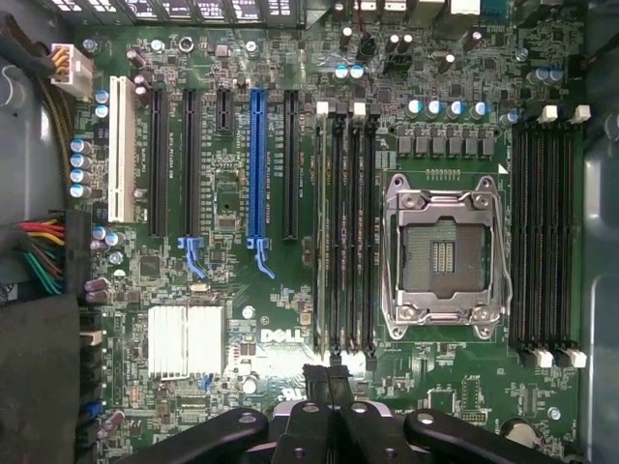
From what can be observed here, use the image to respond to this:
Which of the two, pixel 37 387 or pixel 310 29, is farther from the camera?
pixel 310 29

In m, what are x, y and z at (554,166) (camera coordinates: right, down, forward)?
(0.155, -0.044, 0.238)

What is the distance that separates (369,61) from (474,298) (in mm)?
163

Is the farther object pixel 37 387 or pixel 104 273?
pixel 104 273

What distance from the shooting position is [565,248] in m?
0.239

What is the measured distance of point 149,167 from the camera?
228 millimetres

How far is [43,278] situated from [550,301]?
0.300 metres

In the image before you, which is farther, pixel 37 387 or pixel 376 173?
pixel 376 173

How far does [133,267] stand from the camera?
0.781ft

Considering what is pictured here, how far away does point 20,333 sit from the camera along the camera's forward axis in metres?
0.170

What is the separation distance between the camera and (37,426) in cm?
18.1

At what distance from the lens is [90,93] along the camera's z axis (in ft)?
0.771

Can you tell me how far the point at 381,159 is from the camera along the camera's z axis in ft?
0.788

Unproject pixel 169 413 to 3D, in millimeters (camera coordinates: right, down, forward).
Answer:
(-88, 112, 239)

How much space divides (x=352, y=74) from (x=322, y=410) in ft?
0.645

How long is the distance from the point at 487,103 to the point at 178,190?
20.4 cm

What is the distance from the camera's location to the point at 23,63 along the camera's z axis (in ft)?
0.602

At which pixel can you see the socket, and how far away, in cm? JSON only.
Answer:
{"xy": [445, 254], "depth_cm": 23.9}
